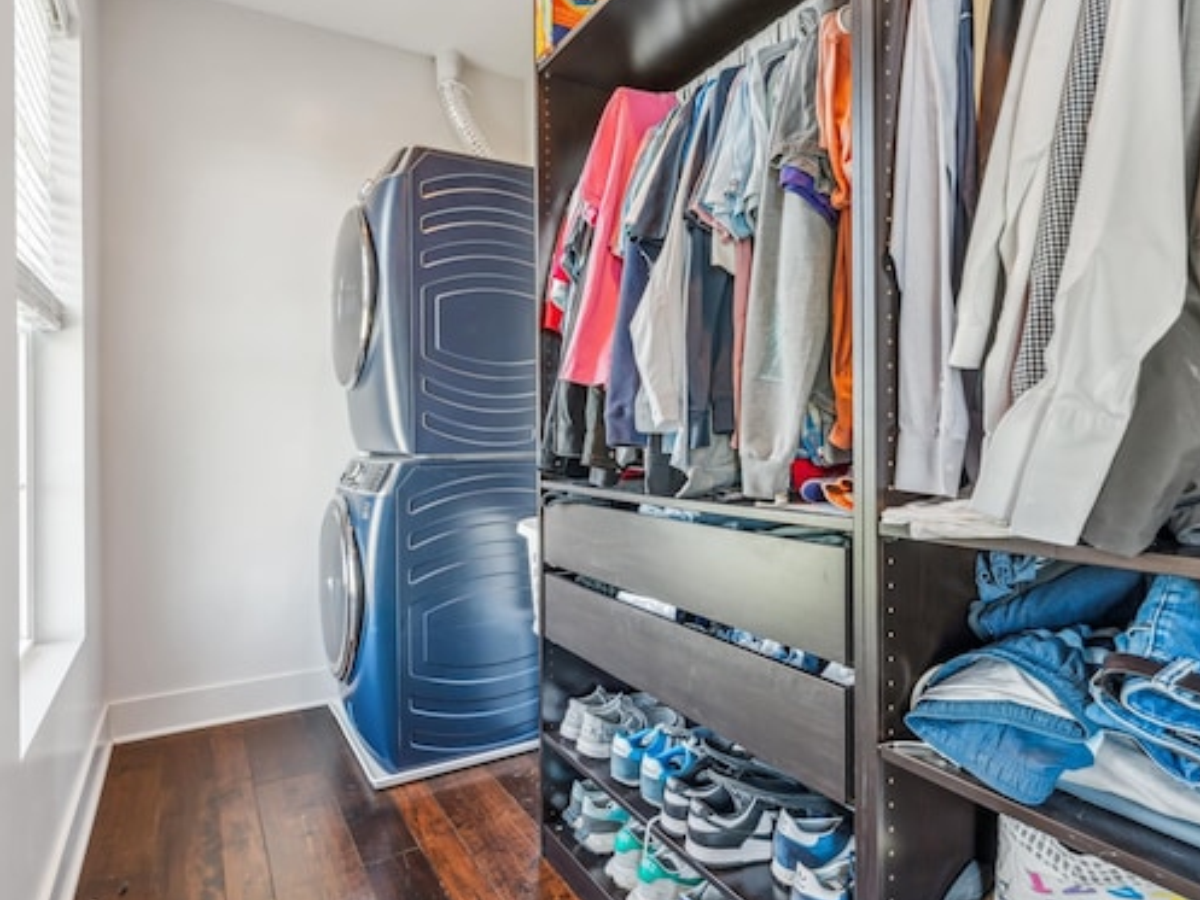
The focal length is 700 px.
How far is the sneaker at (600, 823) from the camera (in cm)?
157.7
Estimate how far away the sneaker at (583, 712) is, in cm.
167.7
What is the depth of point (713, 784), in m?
1.341
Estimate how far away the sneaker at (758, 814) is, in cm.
119.9
